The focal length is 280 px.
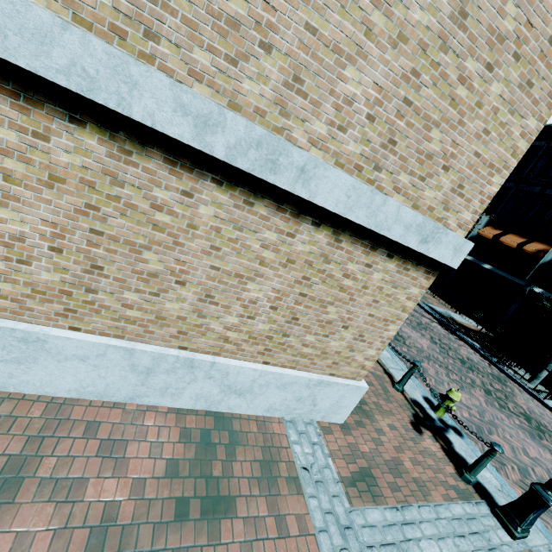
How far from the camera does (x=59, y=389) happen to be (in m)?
3.15

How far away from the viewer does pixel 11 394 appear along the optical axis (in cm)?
300

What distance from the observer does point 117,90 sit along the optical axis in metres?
2.09

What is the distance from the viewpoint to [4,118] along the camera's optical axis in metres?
2.09

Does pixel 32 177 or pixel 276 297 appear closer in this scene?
pixel 32 177

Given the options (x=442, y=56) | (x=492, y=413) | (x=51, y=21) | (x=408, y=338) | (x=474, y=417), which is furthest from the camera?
(x=408, y=338)

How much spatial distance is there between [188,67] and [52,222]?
5.87 ft

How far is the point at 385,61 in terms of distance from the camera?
2525mm

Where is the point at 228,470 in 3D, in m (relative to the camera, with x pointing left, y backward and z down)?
(0.57, -3.28, 2.31)

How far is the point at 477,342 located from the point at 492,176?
555 inches

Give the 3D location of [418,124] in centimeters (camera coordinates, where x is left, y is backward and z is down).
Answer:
(-148, -286, -157)

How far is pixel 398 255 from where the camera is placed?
3.57m

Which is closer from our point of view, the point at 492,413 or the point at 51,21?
the point at 51,21

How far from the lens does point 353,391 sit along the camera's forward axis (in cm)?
446

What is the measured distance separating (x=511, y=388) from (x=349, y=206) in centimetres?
1229

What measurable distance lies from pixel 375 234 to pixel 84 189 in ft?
9.95

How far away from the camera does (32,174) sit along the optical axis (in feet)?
7.49

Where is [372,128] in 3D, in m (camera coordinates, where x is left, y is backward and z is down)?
(-0.96, -2.77, -1.47)

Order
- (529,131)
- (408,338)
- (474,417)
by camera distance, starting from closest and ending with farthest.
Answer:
1. (529,131)
2. (474,417)
3. (408,338)

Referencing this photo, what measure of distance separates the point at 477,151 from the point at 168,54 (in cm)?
331

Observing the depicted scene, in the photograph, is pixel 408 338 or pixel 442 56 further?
pixel 408 338

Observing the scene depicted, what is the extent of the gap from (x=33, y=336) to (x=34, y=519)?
1.56 metres

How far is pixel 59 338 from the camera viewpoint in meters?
2.87
